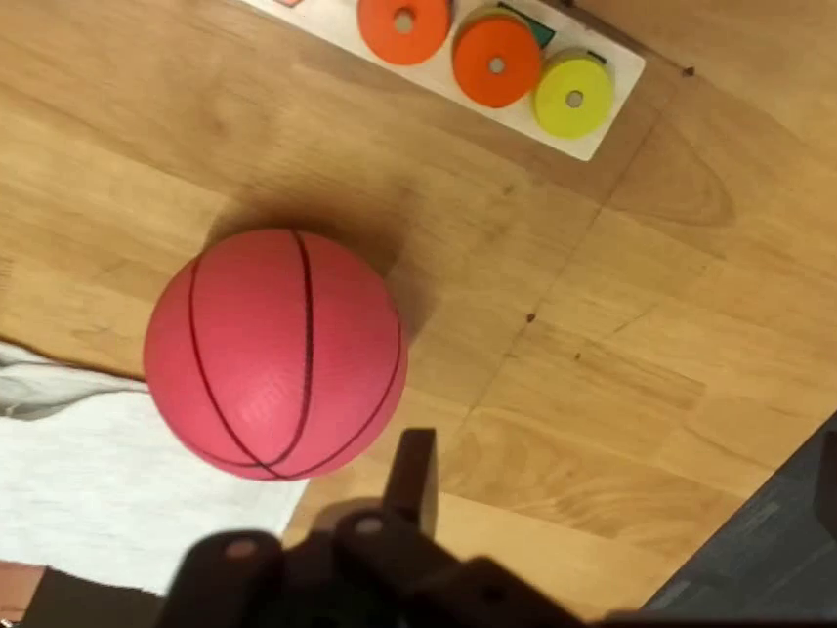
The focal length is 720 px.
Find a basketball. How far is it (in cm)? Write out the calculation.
Pixel: (275, 355)
Endpoints: (144, 354), (406, 354)
Size in pixels = 406 - 144 = 262 px
Real size ~ 11.4 cm
Depth = focal length * real size / size in pixels = 720 * 11.4 / 262 = 31.3 cm
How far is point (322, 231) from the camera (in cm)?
37.4
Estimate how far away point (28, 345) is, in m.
0.401
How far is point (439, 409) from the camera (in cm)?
45.6
